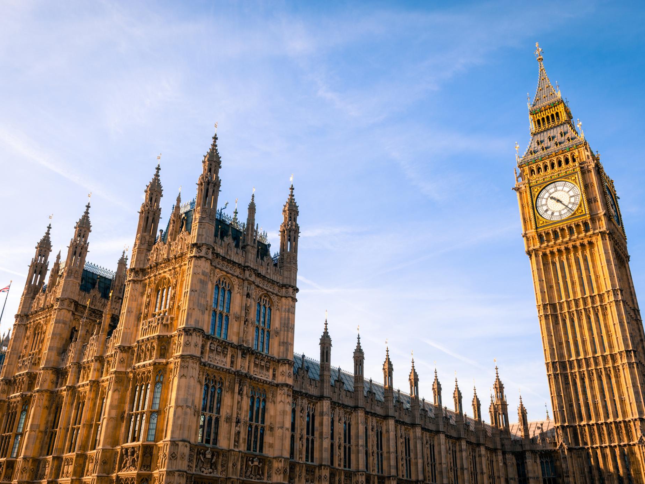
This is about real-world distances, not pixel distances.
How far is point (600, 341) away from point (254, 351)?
4568 cm

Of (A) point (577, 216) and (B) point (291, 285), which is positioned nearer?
(B) point (291, 285)

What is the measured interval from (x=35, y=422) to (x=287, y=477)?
20571 millimetres

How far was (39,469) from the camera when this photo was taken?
4220 cm

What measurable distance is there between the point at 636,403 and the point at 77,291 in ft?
189

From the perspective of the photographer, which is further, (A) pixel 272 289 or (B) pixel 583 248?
(B) pixel 583 248

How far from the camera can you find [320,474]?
4138cm

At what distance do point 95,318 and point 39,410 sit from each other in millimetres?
8841

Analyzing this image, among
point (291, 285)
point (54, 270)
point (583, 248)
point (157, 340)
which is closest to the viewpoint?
point (157, 340)

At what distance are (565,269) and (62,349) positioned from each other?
57.9m

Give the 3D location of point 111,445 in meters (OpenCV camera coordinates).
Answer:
(-13.40, 12.89, 36.17)

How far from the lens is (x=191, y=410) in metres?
34.3

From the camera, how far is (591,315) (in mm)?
67686

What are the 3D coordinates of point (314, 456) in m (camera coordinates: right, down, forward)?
(-0.56, 15.90, 42.10)

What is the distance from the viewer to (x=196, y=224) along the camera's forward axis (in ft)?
130

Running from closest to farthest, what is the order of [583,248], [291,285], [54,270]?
[291,285] → [54,270] → [583,248]

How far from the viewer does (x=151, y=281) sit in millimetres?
41380

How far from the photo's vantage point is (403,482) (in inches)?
1934

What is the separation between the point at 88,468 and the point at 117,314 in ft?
50.5

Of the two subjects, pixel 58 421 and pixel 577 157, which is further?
pixel 577 157

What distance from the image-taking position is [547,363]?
2708 inches

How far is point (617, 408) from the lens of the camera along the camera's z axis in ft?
205

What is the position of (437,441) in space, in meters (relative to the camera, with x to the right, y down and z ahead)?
(11.19, 19.48, 55.38)
